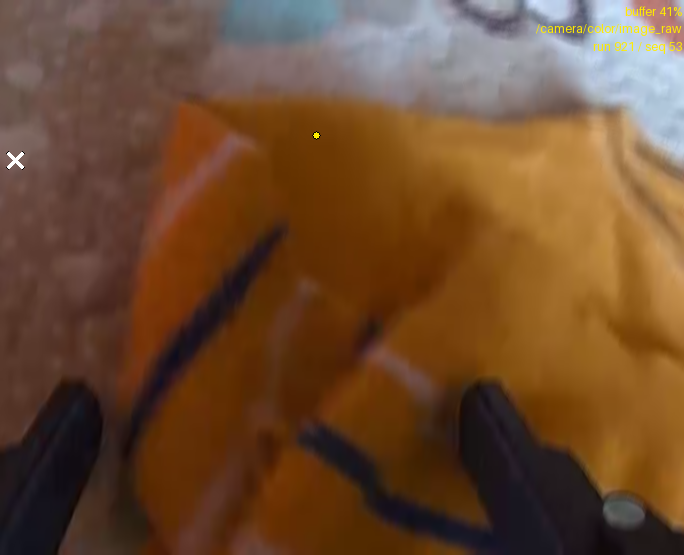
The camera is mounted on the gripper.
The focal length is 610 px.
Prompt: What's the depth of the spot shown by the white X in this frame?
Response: Depth: 14 cm.

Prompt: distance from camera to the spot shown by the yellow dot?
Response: Maybe 15 cm.

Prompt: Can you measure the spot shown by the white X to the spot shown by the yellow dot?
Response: They're about 8 cm apart.

